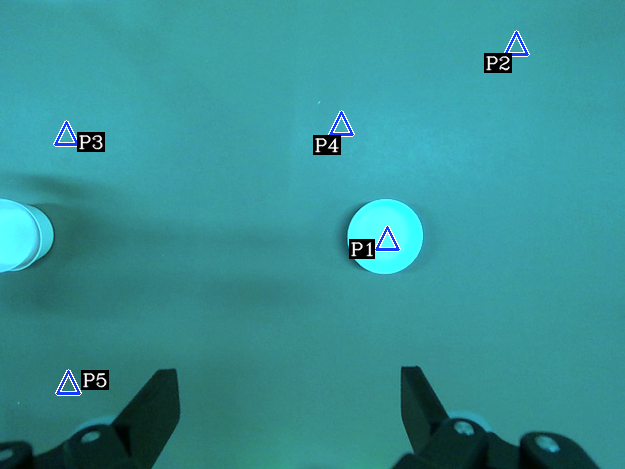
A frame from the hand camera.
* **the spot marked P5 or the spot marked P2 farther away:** spot marked P5
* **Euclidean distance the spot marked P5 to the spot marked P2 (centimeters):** 97
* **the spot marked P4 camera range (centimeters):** 62
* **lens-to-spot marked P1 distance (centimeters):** 63
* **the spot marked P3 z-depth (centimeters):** 63
